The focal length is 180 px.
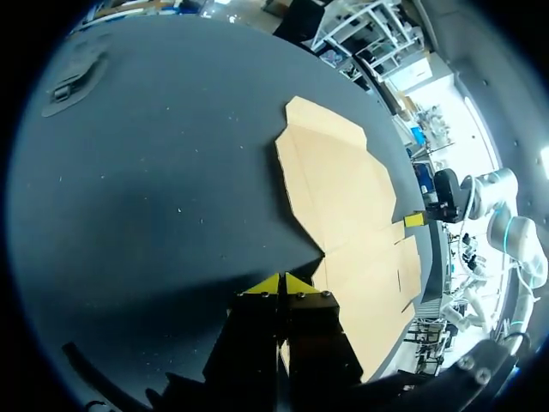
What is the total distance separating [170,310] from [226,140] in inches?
5.04

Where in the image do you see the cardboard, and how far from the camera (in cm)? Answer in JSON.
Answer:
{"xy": [344, 185], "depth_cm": 20.9}

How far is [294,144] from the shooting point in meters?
0.173

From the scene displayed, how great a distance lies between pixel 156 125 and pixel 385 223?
0.317m

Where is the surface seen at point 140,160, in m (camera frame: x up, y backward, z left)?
(0.034, -0.088, 0.094)

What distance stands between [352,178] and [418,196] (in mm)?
499

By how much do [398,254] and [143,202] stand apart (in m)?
0.362

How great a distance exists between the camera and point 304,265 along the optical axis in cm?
14.6

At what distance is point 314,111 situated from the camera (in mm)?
204

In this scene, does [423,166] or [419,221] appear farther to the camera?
[423,166]

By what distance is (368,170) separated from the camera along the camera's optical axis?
267mm

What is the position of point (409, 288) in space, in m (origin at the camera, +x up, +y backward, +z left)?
(-0.160, -0.284, -0.266)

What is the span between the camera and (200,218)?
107 millimetres

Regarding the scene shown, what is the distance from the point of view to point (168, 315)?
0.078 meters

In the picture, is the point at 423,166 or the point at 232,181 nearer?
the point at 232,181

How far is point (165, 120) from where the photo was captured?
103mm

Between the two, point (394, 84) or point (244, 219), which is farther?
point (394, 84)

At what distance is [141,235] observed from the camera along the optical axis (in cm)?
8.2
